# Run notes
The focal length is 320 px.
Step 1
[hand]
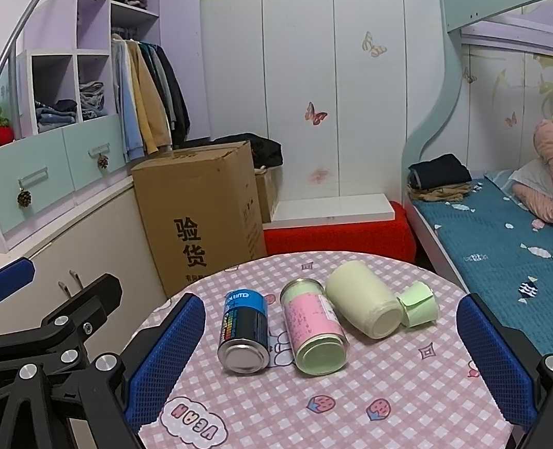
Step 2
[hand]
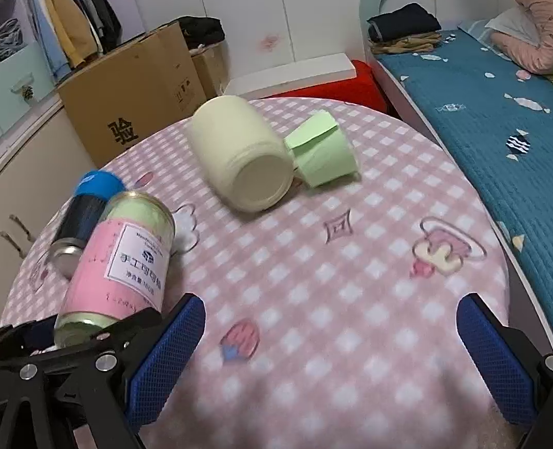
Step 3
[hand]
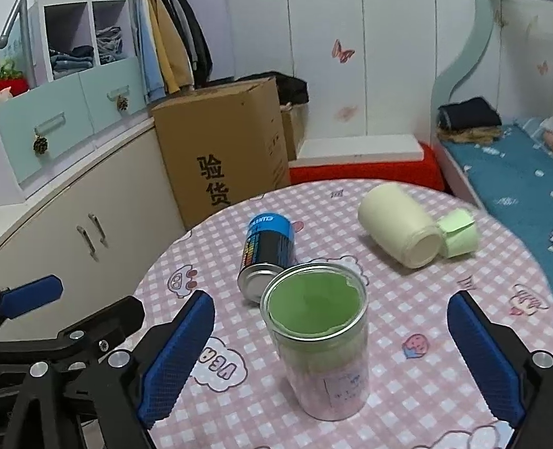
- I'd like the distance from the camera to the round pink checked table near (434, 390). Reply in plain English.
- Somewhere near 235mm.
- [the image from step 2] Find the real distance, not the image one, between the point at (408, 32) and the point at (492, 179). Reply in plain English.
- Straight line: 942mm.
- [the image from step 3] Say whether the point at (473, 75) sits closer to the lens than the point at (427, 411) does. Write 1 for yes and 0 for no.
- 0
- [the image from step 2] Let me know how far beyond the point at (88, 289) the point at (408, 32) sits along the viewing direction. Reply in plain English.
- 969mm farther.
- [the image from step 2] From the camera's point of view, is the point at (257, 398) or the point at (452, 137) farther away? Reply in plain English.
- The point at (452, 137) lies farther out.
